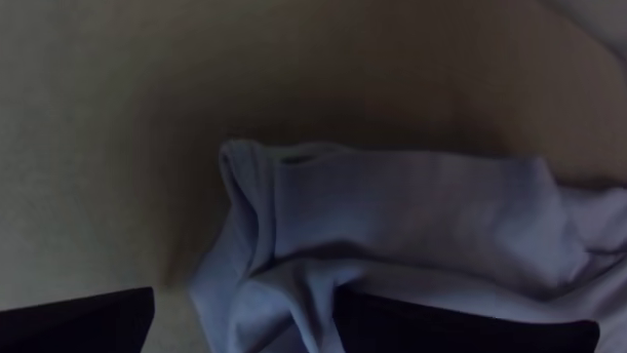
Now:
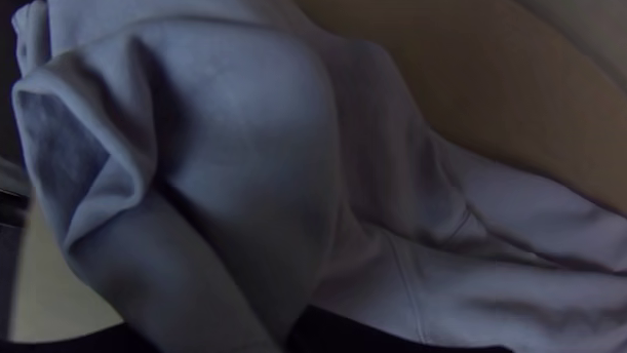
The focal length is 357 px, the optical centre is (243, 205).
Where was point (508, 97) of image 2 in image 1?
[134, 77]
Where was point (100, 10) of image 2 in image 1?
moved
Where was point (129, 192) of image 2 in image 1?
moved
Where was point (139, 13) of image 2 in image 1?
moved
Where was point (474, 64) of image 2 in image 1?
[68, 52]
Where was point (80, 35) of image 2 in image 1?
moved
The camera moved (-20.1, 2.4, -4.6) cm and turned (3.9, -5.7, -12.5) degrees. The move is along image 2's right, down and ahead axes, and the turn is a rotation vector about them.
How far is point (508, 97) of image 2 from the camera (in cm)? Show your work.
Match in image 1: (134, 77)
Lens distortion: too large to triangulate
Depth ~ 18.5 cm
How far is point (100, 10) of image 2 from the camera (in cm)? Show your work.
Match in image 1: it moved, so can't triangulate
Depth ~ 7.5 cm
